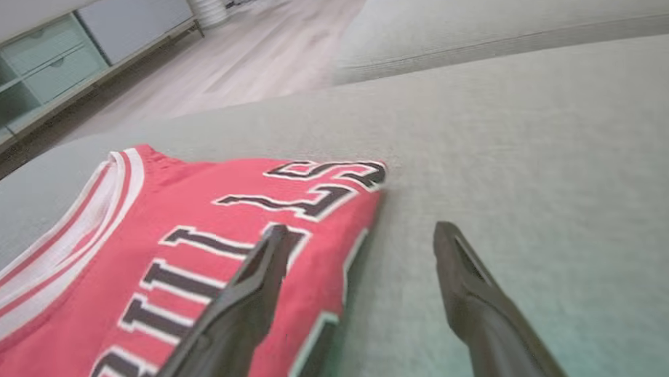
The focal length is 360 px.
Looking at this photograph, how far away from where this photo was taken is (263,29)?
2.500 metres

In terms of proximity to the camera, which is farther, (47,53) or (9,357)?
(47,53)

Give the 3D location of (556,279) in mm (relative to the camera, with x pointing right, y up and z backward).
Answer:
(85, -34, -130)

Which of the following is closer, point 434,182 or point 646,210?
point 646,210

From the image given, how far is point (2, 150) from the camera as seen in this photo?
168.0 cm

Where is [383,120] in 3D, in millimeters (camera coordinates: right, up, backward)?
(36, 49, -261)

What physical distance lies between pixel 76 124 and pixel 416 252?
7.776 feet

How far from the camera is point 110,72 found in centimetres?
213.4

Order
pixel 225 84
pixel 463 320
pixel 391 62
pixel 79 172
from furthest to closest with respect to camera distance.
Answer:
pixel 225 84
pixel 391 62
pixel 79 172
pixel 463 320

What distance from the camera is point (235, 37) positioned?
8.283ft

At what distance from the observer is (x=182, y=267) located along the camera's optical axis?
0.481 ft

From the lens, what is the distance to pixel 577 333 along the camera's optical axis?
114 millimetres

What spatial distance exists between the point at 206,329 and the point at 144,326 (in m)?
0.075

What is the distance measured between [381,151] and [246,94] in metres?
1.468

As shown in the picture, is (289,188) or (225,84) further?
(225,84)

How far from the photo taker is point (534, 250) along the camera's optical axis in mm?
141

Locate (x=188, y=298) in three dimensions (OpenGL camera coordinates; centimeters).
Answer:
(-5.4, -4.1, -13.4)

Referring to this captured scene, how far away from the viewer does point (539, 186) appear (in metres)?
0.166

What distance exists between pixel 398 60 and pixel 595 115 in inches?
13.03

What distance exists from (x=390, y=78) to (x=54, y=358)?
1.004 feet

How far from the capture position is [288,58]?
1.807 m

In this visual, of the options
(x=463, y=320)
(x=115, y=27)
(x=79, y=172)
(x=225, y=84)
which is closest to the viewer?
(x=463, y=320)

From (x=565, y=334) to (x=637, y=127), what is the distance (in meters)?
0.130
